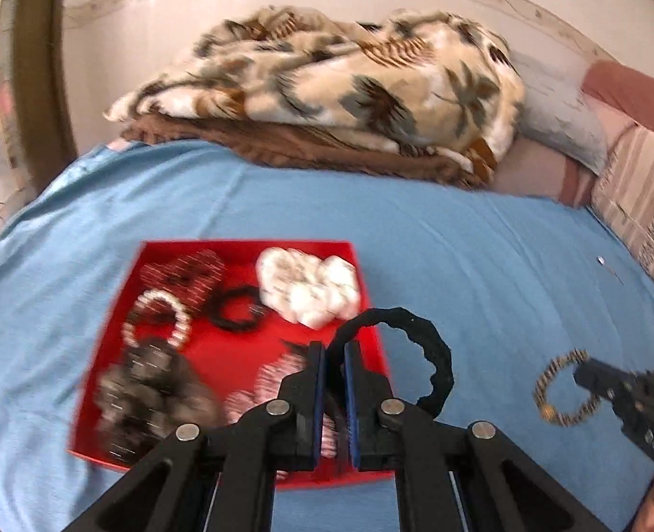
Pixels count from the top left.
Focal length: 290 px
i need the depth for the surface at <539, 279>
(Unit: mm) 352 mm
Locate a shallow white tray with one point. not in frame
Is a black scrunchie visible? yep
Where in the image do you see a red tray, and how far from the camera (in mm)? <226, 361>, 225 mm
Give a pixel on a folded patterned blanket, and its distance along the optical axis in mm. <338, 83>, 440 mm
Where in the image do you see a pillow, and how far from the camera (in mm)? <557, 111>, 454 mm
